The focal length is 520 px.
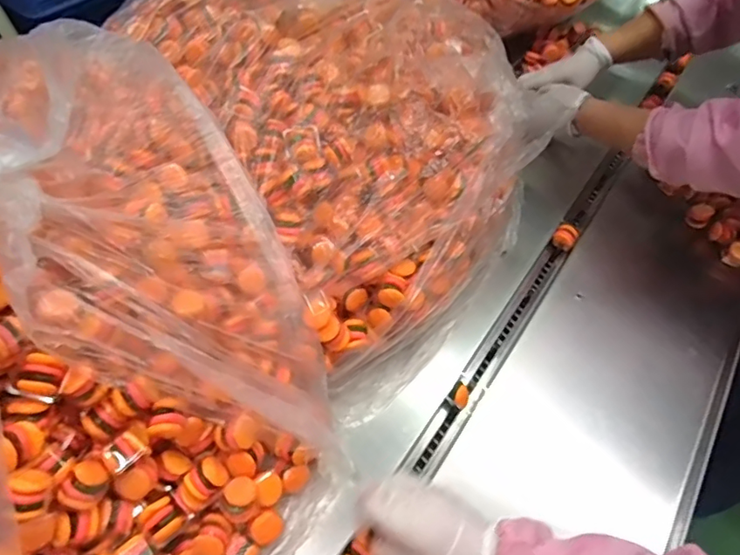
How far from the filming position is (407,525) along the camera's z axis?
417 millimetres

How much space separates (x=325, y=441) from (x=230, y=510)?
102 millimetres

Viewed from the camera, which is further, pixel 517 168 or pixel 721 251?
pixel 721 251

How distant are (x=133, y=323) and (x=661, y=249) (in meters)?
0.725

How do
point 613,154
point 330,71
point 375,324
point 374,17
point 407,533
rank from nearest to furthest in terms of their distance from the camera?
1. point 407,533
2. point 375,324
3. point 330,71
4. point 374,17
5. point 613,154

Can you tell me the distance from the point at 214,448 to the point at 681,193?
76.2 centimetres

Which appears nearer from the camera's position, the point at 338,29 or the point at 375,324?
the point at 375,324

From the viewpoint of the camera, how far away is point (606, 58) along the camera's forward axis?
840 mm

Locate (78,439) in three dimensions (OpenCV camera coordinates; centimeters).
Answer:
(-25.5, 14.2, 45.8)

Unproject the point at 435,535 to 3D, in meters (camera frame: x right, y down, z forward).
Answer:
(0.051, 0.203, 0.413)

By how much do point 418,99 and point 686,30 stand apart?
55.5cm

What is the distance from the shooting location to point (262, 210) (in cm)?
52.9

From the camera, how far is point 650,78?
0.972 meters

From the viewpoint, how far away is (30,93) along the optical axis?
1.652 ft

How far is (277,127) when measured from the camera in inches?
23.47

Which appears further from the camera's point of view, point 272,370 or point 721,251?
point 721,251

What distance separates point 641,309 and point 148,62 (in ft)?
2.234

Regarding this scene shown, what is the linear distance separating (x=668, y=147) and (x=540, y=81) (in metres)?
0.291

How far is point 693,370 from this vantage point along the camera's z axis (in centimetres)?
66.4

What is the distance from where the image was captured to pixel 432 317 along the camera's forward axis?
23.38 inches

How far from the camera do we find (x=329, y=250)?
543 millimetres

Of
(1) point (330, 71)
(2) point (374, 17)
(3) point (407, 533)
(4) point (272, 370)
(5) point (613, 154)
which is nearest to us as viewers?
(3) point (407, 533)

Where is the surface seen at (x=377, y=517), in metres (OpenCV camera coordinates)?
(0.006, 0.196, 0.428)
